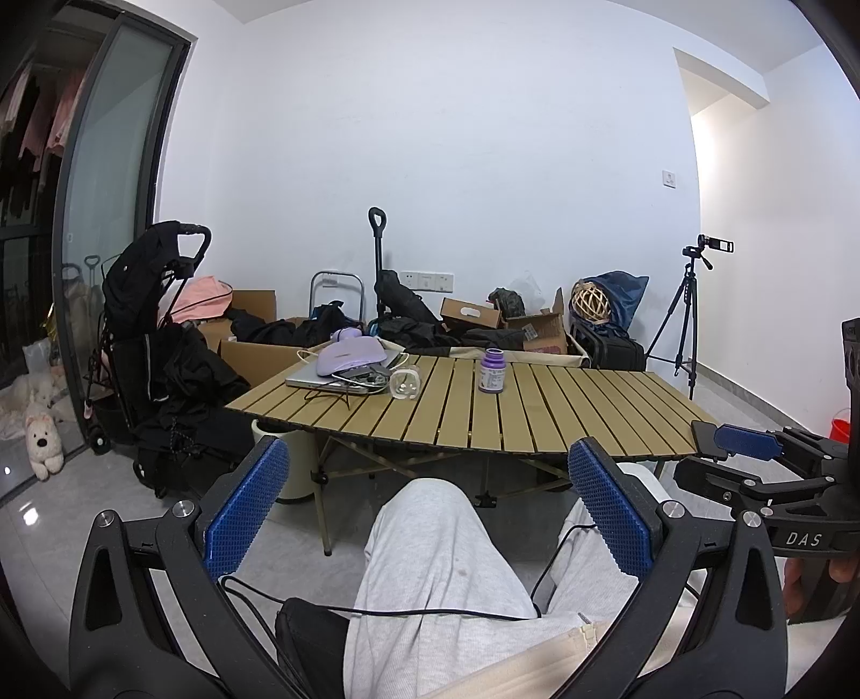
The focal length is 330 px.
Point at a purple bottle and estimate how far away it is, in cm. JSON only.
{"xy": [492, 371], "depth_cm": 76.5}
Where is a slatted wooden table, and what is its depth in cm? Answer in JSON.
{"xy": [565, 409], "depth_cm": 71.3}
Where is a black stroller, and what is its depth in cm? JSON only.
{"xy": [162, 344], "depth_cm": 92.6}
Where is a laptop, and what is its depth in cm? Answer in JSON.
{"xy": [323, 380], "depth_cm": 76.6}
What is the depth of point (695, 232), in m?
1.076
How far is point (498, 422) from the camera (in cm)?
65.5
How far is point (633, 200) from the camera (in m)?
1.184
